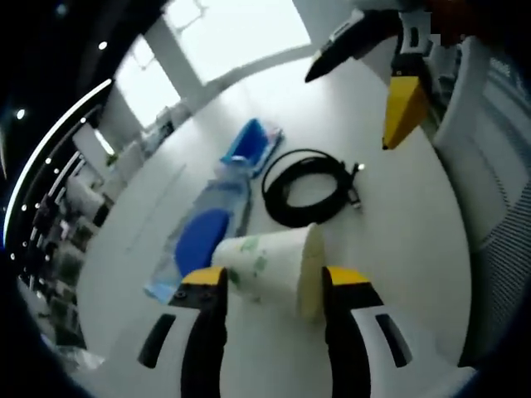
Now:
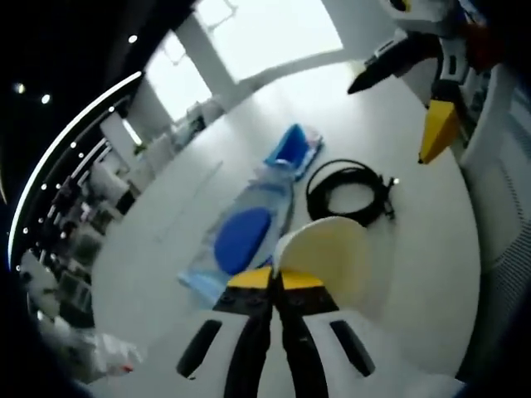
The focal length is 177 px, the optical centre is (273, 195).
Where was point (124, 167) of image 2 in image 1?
[99, 180]
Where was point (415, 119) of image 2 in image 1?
[378, 103]
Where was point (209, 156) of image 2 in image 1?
[174, 159]
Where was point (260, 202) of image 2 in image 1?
[217, 203]
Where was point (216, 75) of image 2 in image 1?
[184, 77]
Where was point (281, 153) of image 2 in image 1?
[238, 149]
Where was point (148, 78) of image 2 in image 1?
[118, 85]
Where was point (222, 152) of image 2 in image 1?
[186, 155]
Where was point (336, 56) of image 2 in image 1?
[303, 52]
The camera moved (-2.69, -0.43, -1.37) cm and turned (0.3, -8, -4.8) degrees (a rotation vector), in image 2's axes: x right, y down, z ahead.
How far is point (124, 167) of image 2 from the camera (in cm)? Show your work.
Match in image 1: (99, 180)
Lens distortion: too large to triangulate
Estimated depth ≈ 377.6 cm
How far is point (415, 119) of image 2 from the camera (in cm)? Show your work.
Match in image 1: (378, 103)
Lens distortion: too large to triangulate
Estimated depth ≈ 26.6 cm
